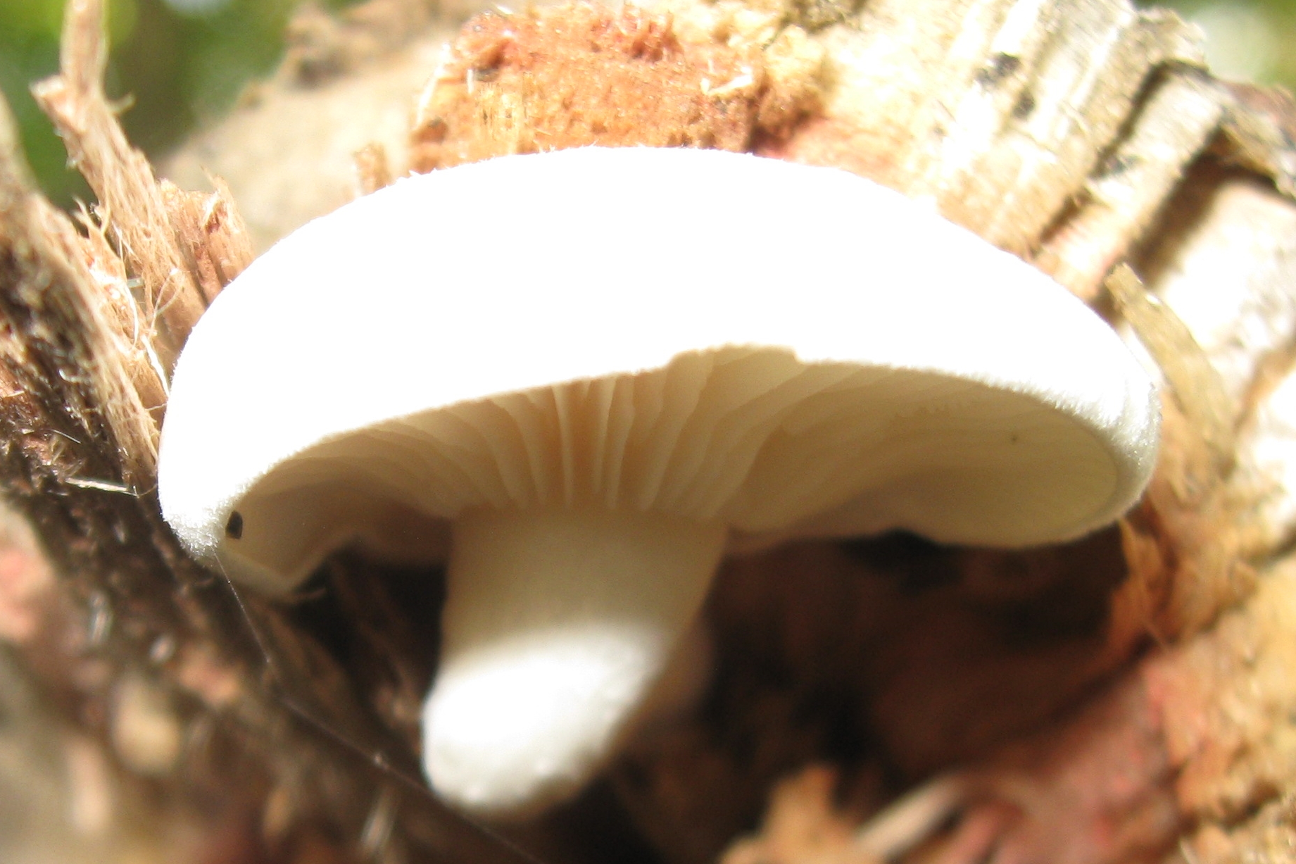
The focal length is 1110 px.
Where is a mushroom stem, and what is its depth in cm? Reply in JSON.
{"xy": [553, 646], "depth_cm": 6.5}
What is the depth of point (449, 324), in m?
0.046
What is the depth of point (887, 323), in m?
0.045
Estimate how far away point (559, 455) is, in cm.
6.3
